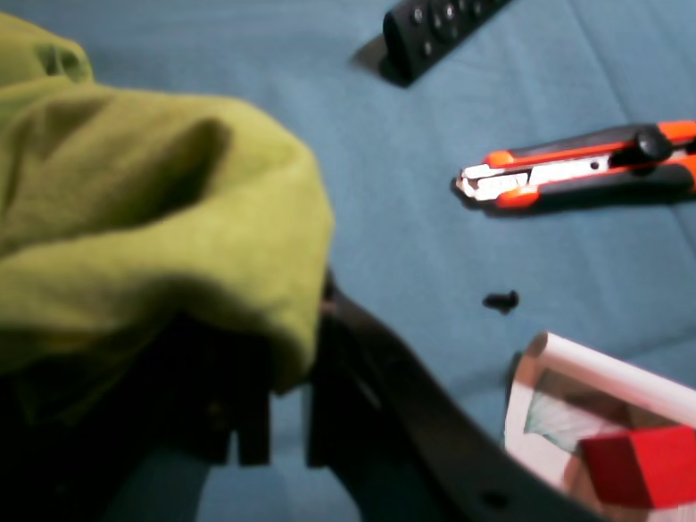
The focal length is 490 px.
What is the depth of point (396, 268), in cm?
24.5
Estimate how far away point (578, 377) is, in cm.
22.0
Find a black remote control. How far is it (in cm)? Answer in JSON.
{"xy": [434, 25], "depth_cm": 26.7}
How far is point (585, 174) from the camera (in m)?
0.25
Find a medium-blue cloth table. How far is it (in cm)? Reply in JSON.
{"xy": [422, 263], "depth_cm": 24.8}
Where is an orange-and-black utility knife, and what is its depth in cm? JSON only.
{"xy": [600, 164], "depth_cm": 25.5}
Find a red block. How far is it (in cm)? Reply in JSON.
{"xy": [644, 463], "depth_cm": 19.7}
